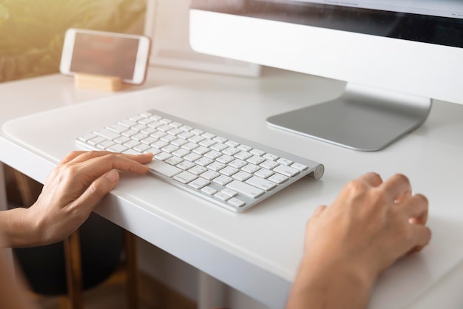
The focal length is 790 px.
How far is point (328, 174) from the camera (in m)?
0.910
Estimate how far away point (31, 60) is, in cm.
135.6
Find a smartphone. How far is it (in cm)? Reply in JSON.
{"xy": [106, 55], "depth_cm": 123.4}
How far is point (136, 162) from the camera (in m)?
0.887
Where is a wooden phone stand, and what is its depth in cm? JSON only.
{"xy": [97, 82], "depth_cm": 121.8}
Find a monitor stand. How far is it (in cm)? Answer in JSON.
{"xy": [357, 118], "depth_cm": 105.8}
